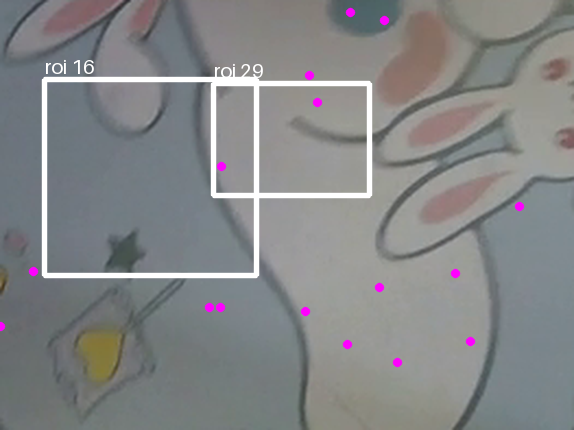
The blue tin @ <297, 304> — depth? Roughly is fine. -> Somewhere near 85 mm.
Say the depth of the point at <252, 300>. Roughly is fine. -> Close to 88 mm.
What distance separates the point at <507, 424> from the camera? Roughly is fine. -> Maybe 77 mm.
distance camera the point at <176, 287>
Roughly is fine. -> Estimated at 91 mm.
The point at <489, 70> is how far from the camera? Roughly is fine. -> It's about 77 mm away.
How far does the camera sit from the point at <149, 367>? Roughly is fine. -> Estimated at 93 mm.
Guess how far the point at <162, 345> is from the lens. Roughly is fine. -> Maybe 92 mm.
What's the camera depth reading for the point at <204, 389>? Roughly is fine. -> 90 mm.
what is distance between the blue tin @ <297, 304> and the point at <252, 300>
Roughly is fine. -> Approximately 5 mm.
